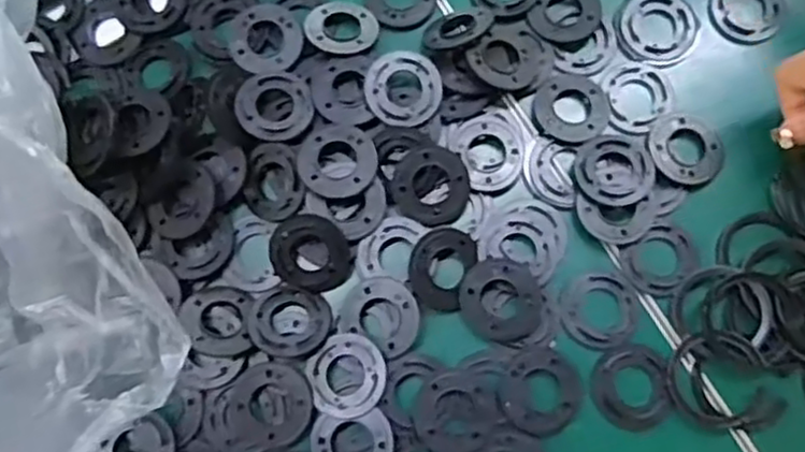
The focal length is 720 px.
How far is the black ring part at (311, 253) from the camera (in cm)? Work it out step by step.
Edges: (268, 254), (352, 254)
True size ≈ 4.7 cm
Apparent size = 352 − 268 = 84 px
Depth = focal length × true size / apparent size = 720 × 4.7 / 84 = 40.3 cm
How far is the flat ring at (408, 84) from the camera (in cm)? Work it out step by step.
Edges: (363, 89), (442, 89)
True size ≈ 4.6 cm
Apparent size = 442 − 363 = 79 px
Depth = focal length × true size / apparent size = 720 × 4.6 / 79 = 41.9 cm
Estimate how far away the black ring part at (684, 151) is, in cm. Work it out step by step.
Edges: (647, 150), (723, 150)
True size ≈ 4.4 cm
Apparent size = 723 − 647 = 76 px
Depth = focal length × true size / apparent size = 720 × 4.4 / 76 = 41.7 cm
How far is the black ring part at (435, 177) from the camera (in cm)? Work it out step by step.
Edges: (429, 142), (429, 227)
True size ≈ 4.8 cm
Apparent size = 227 − 142 = 85 px
Depth = focal length × true size / apparent size = 720 × 4.8 / 85 = 40.7 cm
